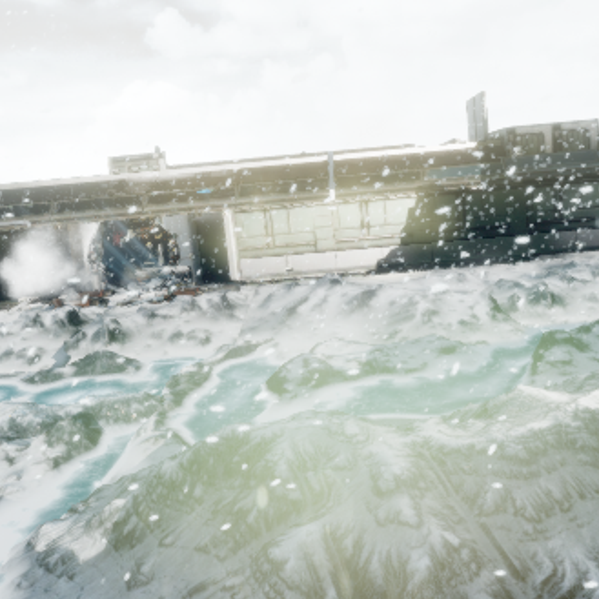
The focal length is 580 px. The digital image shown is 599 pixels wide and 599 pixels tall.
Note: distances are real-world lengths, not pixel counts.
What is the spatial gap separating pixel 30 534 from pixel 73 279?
15.4 metres

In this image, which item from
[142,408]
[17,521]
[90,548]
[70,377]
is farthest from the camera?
[70,377]

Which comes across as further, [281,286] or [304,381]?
[281,286]

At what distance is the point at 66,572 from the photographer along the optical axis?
751 centimetres

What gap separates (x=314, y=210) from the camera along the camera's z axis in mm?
21544

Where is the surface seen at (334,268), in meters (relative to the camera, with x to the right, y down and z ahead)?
(1.36, -1.22, 21.94)

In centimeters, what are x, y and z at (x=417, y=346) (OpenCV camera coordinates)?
(312, 120, 1509)

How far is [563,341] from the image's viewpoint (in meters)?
13.4

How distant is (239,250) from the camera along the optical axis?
22.1m

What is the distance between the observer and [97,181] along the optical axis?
25.1 meters

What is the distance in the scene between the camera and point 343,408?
1244 cm

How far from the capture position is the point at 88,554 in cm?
772

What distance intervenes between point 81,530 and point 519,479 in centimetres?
574

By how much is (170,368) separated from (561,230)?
14729mm

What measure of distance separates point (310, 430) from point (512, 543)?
9.18ft

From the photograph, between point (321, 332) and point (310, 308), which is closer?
point (321, 332)

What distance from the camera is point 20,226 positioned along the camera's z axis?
22858 mm

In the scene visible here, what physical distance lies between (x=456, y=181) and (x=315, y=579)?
1830cm

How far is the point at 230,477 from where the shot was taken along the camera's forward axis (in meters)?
7.50

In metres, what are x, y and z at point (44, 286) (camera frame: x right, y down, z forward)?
(-9.63, -0.57, 22.94)

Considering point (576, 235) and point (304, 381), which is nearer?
point (304, 381)

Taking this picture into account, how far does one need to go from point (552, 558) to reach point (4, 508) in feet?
27.0

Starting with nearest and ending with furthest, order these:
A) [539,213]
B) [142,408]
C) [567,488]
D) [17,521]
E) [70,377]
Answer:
[567,488]
[17,521]
[142,408]
[70,377]
[539,213]
